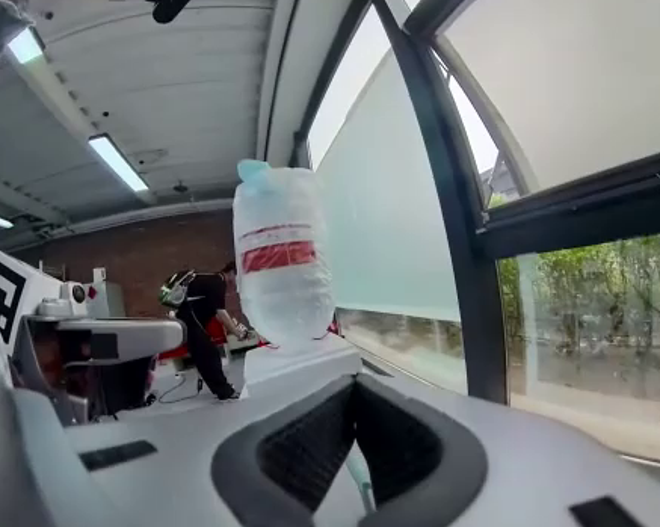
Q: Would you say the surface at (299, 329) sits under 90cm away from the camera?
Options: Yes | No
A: Yes
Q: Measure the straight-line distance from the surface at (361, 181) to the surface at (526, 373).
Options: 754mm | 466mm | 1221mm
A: 1221mm
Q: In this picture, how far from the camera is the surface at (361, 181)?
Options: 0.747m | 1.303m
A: 1.303m
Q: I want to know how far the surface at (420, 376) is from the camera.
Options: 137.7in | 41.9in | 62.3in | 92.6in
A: 41.9in
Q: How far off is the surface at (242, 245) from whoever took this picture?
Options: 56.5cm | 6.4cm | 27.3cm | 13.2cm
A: 56.5cm
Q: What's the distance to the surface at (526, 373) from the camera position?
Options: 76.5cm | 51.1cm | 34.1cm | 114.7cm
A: 51.1cm
